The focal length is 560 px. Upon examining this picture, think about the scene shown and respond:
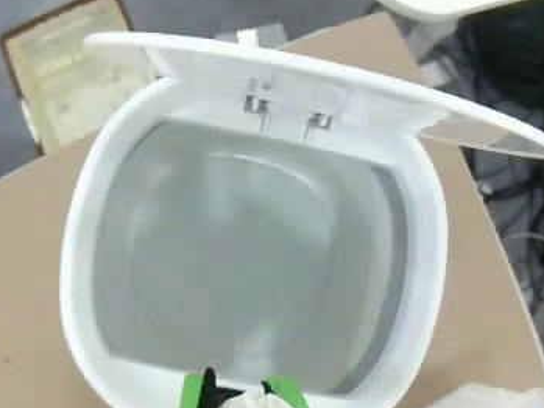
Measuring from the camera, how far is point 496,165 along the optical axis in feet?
4.234

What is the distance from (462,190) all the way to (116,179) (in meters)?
0.227

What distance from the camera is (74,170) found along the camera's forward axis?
12.26 inches

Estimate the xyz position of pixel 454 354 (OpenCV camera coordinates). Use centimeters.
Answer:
(11.4, 9.2, 33.2)

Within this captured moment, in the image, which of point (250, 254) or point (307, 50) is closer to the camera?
point (250, 254)

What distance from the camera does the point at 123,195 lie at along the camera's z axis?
210mm

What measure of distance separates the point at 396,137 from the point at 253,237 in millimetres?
136

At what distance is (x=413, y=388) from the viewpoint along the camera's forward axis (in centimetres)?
32.7

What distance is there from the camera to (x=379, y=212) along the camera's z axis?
251mm

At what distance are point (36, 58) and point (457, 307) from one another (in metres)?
0.976

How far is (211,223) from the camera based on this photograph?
31.2 centimetres

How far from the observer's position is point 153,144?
0.708ft

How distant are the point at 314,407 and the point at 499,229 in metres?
1.205

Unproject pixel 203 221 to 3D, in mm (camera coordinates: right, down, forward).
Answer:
(-38, 10, 311)

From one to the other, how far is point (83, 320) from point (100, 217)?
0.036m

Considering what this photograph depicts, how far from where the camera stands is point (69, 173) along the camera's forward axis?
0.311 metres

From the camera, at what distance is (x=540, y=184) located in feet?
4.276

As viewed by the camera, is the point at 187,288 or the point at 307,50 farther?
the point at 307,50

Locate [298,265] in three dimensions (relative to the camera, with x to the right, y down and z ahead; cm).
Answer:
(1.5, 3.4, 31.4)

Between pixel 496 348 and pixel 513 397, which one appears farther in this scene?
pixel 496 348

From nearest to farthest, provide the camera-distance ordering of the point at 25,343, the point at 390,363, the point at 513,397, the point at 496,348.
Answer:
1. the point at 390,363
2. the point at 513,397
3. the point at 25,343
4. the point at 496,348

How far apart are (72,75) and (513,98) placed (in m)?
1.010

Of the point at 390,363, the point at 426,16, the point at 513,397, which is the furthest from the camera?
the point at 426,16
